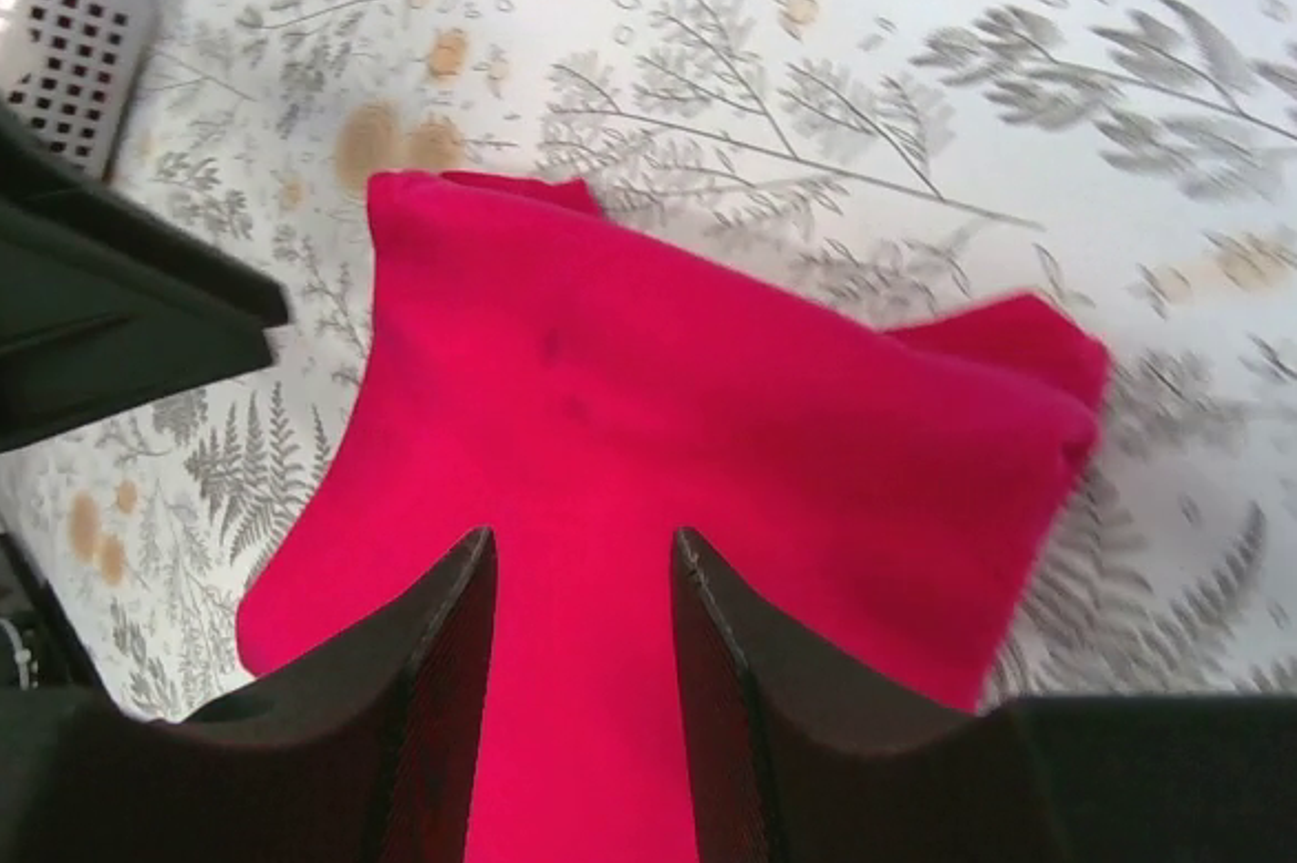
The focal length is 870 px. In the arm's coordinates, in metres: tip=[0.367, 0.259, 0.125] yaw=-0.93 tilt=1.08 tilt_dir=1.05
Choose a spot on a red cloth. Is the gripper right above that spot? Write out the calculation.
Red cloth: at (585, 390)
Spot straight below the gripper: (784, 531)
Gap right in the picture ≈ -0.061 m
Gap up in the picture ≈ 0.039 m
Picture right, in the arm's axes = (cos(yaw), sin(yaw)) = (cos(-0.93), sin(-0.93)) = (0.598, -0.802)
Picture up, in the arm's axes = (-sin(yaw), cos(yaw)) = (0.802, 0.598)
Move = gap right * picture right + gap up * picture up = -0.061 * (0.598, -0.802) + 0.039 * (0.802, 0.598) = (-0.005, 0.072) m
Target = tip + move = (0.367, 0.259) + (-0.005, 0.072) = (0.362, 0.331) m
Distance to move = sqrt((-0.005)^2 + 0.072^2) = 0.072 m
Lined up (within 0.02 m)? 0.072 >= 0.02, so no
